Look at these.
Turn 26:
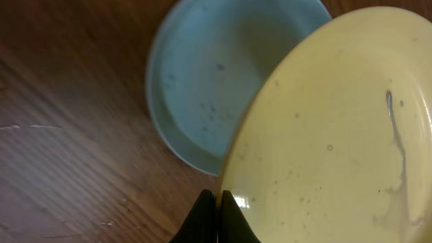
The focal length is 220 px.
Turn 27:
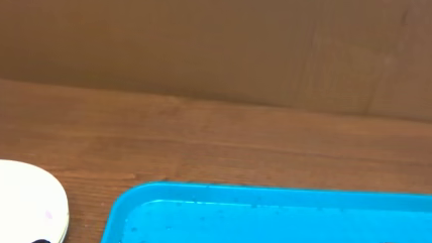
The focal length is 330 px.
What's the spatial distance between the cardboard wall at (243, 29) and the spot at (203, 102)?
14.2cm
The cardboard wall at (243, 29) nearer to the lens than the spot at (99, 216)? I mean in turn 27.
no
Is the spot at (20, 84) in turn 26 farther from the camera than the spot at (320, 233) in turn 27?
no
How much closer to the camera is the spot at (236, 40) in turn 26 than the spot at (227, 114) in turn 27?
35.8cm
